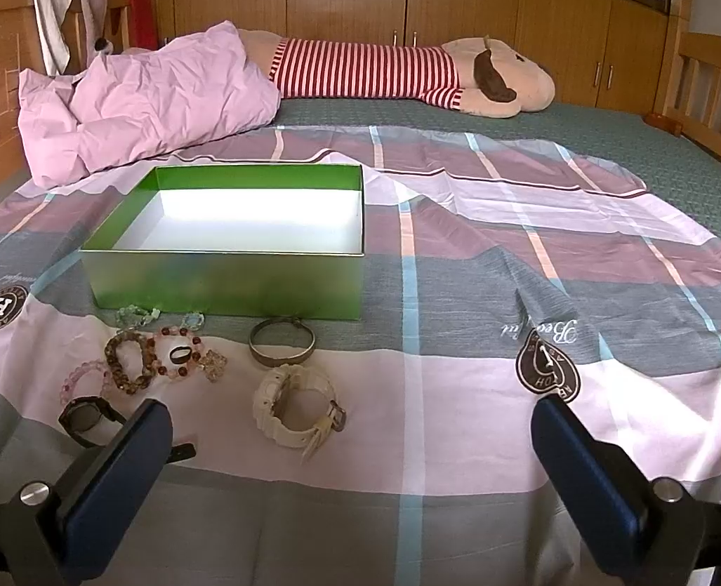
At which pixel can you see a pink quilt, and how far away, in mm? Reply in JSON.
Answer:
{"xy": [149, 116], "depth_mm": 678}

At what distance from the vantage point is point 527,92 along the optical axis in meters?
1.03

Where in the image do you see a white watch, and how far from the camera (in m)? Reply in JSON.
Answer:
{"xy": [297, 407], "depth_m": 0.317}

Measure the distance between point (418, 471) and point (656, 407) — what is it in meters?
0.21

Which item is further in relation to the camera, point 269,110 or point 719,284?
point 269,110

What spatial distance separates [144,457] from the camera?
86mm

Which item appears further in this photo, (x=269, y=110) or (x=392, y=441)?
(x=269, y=110)

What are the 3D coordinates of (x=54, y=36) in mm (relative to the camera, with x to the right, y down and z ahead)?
(-658, -545, 631)

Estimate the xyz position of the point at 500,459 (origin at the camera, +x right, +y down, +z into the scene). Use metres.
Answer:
(0.100, 0.120, 0.284)

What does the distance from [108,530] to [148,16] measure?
146.6 cm

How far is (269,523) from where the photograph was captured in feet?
0.79

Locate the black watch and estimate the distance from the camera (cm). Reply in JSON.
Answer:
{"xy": [88, 419], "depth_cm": 28.1}

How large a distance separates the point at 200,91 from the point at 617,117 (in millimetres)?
1334

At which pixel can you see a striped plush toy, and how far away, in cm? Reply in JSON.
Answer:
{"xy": [416, 77], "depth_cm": 106.5}

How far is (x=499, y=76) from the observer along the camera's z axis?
3.293 ft

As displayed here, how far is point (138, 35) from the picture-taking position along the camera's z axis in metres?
1.02

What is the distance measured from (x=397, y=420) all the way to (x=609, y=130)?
1.18 metres

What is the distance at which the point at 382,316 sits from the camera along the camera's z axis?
1.320 ft

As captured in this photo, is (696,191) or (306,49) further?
(306,49)

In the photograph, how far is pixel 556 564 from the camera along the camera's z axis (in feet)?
0.70

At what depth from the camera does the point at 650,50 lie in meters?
1.19
